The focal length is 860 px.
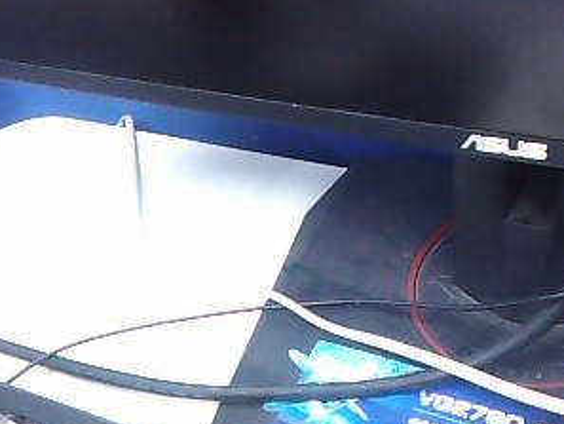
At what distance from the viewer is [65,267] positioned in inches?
20.27

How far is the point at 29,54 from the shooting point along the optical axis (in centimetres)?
39.4

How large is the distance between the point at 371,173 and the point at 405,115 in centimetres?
19.6

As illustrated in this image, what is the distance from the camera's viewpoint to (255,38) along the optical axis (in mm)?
325

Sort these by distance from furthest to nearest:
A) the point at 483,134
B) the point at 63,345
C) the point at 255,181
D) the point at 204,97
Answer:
the point at 255,181 → the point at 63,345 → the point at 204,97 → the point at 483,134

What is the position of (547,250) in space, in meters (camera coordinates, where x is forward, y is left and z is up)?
(0.373, -0.114, -0.017)

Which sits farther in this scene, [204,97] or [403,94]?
[204,97]

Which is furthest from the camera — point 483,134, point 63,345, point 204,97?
point 63,345

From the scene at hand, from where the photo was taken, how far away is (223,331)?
45.2 centimetres

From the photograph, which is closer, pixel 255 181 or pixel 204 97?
pixel 204 97

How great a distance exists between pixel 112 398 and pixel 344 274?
0.448 feet

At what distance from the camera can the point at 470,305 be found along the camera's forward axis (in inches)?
16.29

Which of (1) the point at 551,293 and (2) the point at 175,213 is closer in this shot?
(1) the point at 551,293

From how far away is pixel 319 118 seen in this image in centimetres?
34.0

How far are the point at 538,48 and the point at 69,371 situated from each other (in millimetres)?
289

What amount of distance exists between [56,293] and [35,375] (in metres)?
0.062

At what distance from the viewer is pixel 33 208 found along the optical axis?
565mm

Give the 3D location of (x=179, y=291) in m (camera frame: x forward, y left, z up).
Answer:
(0.482, 0.058, -0.045)

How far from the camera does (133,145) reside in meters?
0.593

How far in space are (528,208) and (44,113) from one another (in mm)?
408

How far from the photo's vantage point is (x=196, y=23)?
0.332m

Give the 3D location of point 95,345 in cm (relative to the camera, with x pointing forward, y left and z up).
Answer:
(46.2, 10.1, -7.2)

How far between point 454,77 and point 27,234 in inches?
13.27
